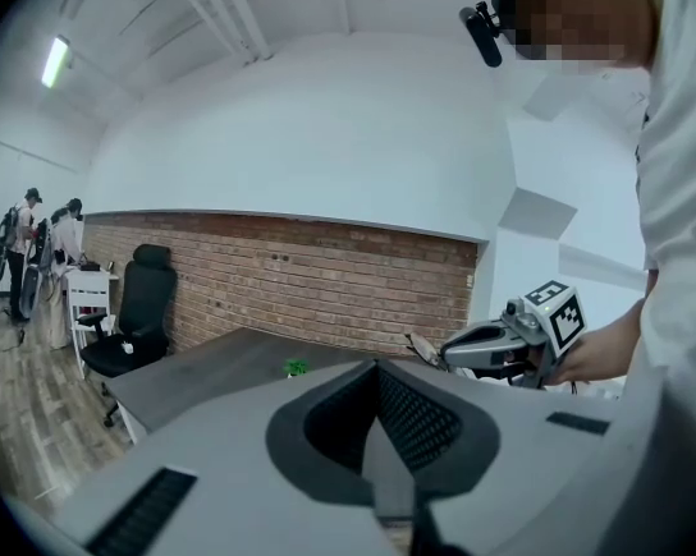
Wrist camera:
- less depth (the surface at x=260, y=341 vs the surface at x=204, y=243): the surface at x=260, y=341
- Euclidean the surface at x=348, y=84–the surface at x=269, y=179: 78 centimetres
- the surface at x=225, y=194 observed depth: 100 centimetres
